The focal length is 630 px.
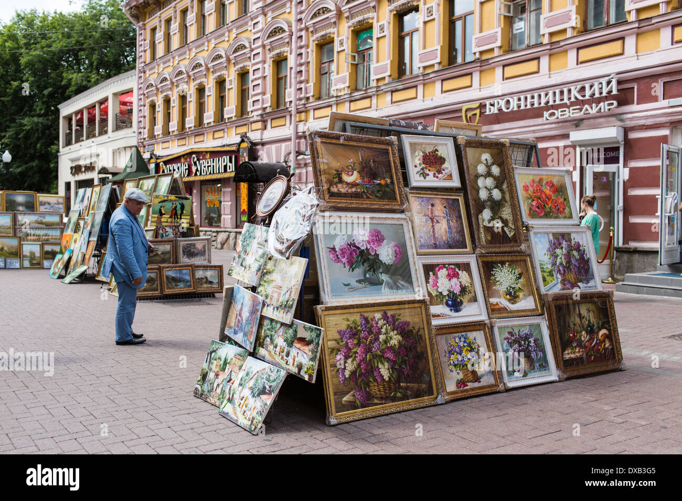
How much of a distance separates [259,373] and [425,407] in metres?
1.31

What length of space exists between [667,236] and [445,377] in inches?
333

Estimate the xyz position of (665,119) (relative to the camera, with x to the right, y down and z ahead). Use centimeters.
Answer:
(586, -237, 1134)

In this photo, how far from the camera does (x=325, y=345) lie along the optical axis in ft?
14.6

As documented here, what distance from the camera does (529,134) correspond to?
44.4ft

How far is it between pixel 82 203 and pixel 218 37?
1204 cm

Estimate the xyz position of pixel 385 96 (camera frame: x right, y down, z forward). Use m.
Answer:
(1.21, -4.21, 17.17)

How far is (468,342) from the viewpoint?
5223 mm

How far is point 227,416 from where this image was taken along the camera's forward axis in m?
4.61

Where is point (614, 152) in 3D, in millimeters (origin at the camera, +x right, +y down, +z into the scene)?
(5341, -1920, 12250)

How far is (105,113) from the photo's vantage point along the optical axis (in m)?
35.8

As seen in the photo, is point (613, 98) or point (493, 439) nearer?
point (493, 439)

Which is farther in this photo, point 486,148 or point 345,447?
point 486,148

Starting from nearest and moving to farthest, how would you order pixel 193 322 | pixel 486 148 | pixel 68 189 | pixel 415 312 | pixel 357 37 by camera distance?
pixel 415 312 → pixel 486 148 → pixel 193 322 → pixel 357 37 → pixel 68 189

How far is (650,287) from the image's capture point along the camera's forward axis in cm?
1134

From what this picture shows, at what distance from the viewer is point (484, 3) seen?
1420 cm

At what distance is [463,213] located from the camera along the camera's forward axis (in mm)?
5605

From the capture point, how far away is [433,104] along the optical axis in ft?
51.1

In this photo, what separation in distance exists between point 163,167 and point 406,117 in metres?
16.1

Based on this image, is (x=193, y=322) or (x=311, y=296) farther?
(x=193, y=322)

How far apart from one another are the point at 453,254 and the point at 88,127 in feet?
121

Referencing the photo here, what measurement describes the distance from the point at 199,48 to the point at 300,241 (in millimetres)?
24167

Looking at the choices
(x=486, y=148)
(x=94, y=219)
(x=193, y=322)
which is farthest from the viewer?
(x=94, y=219)
